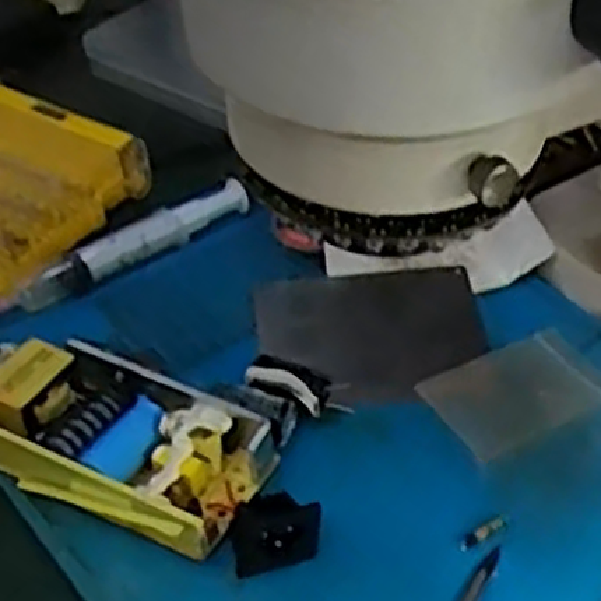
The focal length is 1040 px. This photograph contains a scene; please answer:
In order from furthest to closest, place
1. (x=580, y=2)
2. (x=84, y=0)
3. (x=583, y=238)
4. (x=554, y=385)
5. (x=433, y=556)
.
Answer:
(x=84, y=0), (x=583, y=238), (x=554, y=385), (x=433, y=556), (x=580, y=2)

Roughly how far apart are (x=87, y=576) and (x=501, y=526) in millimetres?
150

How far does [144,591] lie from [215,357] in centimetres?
11.0

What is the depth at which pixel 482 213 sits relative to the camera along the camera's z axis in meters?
0.28

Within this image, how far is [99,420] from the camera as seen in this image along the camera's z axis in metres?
0.40

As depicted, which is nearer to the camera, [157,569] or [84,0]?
[157,569]

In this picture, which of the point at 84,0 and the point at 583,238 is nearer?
the point at 583,238

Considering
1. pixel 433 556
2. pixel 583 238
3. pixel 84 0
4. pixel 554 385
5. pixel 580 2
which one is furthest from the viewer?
pixel 84 0

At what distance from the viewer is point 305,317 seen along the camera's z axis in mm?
465

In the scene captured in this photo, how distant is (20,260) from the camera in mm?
466

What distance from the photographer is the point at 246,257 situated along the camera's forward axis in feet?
1.60

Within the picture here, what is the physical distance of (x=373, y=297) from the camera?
476 mm

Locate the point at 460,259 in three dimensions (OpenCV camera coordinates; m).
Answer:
(0.074, -0.019, 0.478)

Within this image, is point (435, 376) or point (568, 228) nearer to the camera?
point (435, 376)

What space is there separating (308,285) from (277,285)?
1.4cm

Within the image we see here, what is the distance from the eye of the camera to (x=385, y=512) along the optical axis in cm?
38.1

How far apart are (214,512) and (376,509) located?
60 millimetres

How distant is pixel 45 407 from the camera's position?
40.0 cm

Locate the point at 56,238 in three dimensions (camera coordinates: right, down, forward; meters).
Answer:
(-0.108, -0.027, 0.483)

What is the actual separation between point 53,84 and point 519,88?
433 mm

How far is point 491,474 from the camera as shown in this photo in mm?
394

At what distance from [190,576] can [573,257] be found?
22.5cm

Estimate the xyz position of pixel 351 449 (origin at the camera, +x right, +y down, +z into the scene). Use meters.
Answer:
(0.020, 0.058, 0.404)
